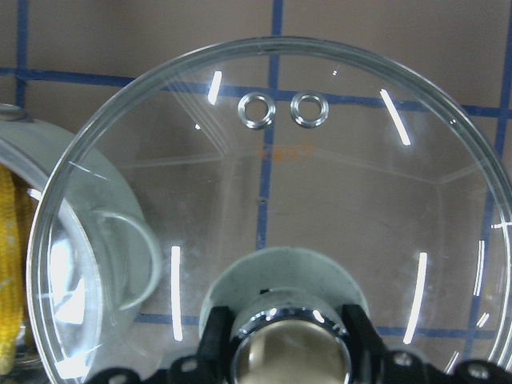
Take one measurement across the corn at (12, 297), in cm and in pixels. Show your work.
Physical size ≈ 16.2 cm
Edge pixels: (12, 178), (12, 366)
Size in the image = 366 − 178 = 188 px
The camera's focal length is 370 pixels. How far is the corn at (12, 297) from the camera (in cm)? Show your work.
Depth = focal length × physical size ÷ size in the image = 370 × 16.2 ÷ 188 = 31.9 cm
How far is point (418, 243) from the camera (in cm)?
39.1
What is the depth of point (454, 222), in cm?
38.8
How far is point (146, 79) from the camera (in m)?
0.178
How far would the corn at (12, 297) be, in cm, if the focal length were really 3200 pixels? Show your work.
Depth = focal length × physical size ÷ size in the image = 3200 × 16.2 ÷ 188 = 275.7 cm
